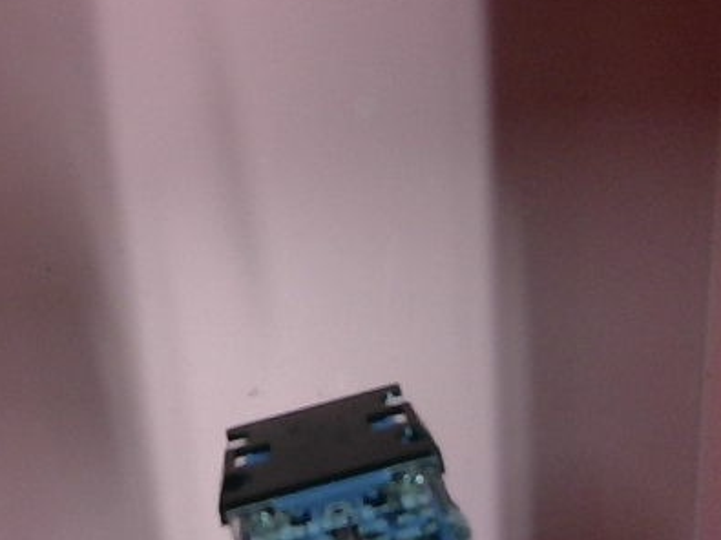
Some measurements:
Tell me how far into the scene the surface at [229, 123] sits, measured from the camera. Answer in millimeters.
Roughly 216 mm.
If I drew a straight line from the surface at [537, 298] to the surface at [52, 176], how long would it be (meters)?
Roughly 0.133 m.
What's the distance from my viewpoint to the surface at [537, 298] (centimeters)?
Roughly 23.7 cm.
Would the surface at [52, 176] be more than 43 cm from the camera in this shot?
No.
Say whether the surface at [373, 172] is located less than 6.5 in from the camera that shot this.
No.
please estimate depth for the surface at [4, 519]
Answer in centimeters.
Roughly 22.9 cm.
